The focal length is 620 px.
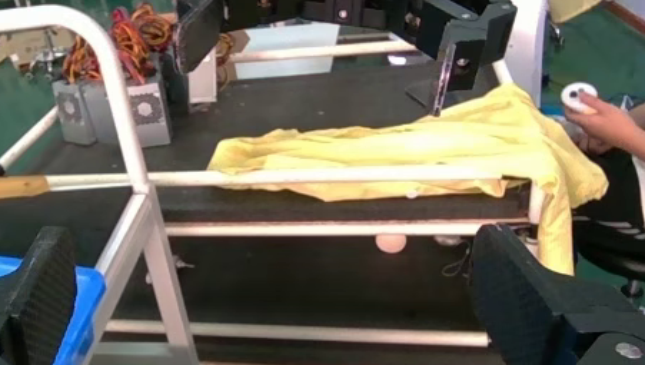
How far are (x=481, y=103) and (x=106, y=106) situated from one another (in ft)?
2.72

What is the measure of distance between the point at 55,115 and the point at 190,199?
0.56m

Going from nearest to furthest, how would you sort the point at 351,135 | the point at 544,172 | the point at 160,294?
the point at 160,294 < the point at 544,172 < the point at 351,135

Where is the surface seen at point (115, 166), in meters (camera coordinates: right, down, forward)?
(-0.475, -0.037, 1.379)

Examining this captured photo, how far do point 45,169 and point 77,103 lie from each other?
180 millimetres

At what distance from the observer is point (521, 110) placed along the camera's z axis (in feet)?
4.08

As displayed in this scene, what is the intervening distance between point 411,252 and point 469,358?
1.149 feet

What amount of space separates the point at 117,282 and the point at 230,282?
2.863 ft

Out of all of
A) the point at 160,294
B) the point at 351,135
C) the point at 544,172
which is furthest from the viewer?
the point at 351,135

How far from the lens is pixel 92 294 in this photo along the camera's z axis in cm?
50.4

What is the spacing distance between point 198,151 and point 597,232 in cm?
93.5

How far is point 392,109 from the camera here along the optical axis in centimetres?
147.4

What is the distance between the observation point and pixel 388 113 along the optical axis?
1.45 m

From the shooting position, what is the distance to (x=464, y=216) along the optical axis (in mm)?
1115

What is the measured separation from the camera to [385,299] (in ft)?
4.87

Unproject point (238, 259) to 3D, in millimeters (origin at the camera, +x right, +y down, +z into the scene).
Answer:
(-220, 200, 1588)

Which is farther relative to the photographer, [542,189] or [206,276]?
[206,276]

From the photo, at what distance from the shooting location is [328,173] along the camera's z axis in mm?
1139

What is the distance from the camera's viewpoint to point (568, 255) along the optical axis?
1.13 m

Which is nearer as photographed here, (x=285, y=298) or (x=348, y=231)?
(x=348, y=231)

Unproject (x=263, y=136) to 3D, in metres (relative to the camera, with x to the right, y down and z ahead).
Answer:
(-0.135, -0.102, 1.398)

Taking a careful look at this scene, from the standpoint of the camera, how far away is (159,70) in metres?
1.43
